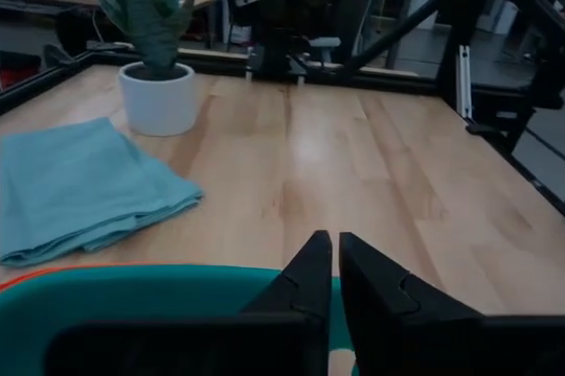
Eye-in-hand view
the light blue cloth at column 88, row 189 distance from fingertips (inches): 12.4
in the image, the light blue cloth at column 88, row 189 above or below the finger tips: above
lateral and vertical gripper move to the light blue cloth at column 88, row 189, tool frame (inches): 8.8 to the left, 2.2 down
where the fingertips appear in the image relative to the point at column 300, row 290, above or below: above
